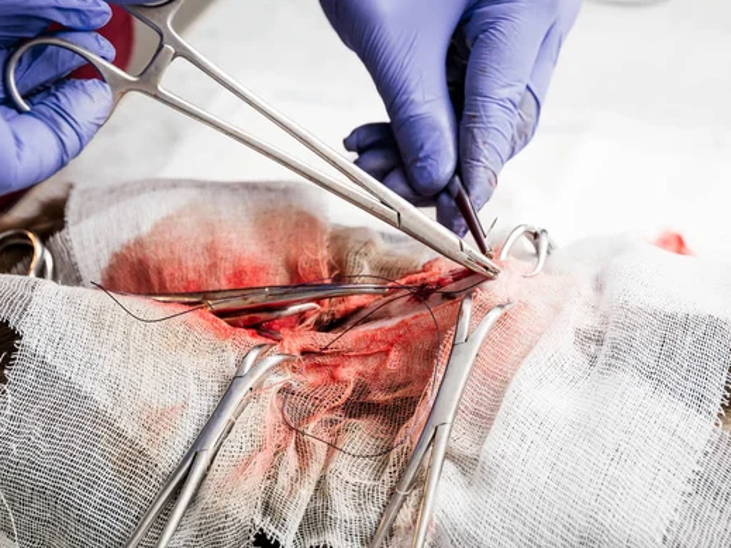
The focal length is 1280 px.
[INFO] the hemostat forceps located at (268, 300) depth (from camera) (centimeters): 41
